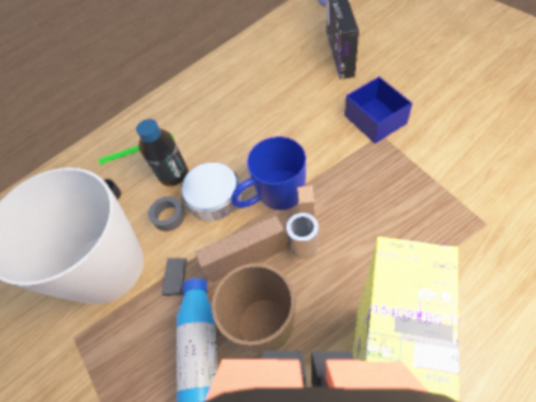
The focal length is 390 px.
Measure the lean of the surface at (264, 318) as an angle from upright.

90°.

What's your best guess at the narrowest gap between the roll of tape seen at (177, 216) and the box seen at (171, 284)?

4.7 cm.

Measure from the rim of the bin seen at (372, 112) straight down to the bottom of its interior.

4.2 cm.

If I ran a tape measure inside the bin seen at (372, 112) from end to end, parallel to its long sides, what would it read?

7.2 cm.

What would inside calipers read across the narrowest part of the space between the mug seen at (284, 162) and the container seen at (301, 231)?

4.2 cm.

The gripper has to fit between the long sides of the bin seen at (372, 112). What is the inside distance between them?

6.3 cm.

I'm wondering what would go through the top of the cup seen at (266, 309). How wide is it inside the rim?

7.8 cm.

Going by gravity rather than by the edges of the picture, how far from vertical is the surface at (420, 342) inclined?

90°.

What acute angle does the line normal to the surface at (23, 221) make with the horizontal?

7°.

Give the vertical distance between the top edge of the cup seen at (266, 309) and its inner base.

8.9 cm.

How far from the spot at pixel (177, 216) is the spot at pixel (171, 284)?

9.8 cm.

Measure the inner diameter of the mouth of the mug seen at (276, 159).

7.6 cm.

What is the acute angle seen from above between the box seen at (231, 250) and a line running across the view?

23°.

